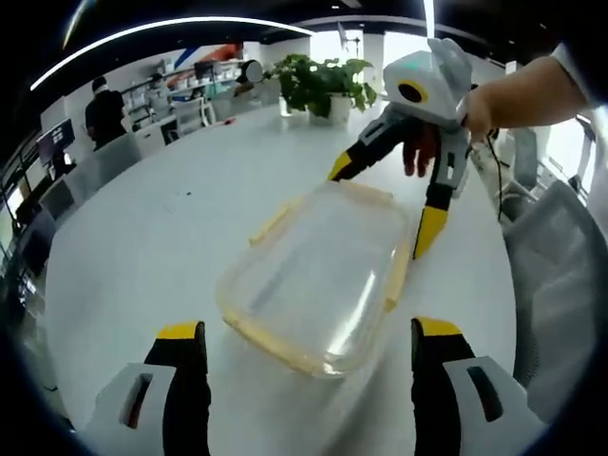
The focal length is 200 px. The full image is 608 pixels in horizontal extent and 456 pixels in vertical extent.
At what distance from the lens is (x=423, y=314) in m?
0.172

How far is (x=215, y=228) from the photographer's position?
0.899 feet

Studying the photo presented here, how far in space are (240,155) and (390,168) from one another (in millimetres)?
367

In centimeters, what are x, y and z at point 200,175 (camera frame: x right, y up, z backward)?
(-25.2, 12.4, -40.9)

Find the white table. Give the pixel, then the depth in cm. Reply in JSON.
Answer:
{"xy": [142, 237], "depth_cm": 26.1}

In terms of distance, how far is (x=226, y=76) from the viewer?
12.098 ft

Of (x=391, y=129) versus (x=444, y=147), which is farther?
(x=391, y=129)

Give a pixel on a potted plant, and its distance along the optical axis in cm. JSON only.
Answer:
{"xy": [323, 85], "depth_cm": 53.6}

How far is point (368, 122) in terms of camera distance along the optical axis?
732 mm

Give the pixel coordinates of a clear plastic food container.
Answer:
(318, 271)

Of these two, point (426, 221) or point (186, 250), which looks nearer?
point (426, 221)

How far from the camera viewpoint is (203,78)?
2.442 m

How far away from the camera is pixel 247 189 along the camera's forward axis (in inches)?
13.66

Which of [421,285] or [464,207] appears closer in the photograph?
[421,285]

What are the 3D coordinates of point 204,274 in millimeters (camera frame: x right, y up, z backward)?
(-126, -54, -215)

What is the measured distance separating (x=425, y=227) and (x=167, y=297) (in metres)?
0.283

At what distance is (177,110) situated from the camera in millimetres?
1828

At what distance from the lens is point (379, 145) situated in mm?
197

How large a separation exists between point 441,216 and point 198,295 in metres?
0.257

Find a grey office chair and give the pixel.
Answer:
(560, 275)

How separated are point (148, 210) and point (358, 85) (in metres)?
0.749
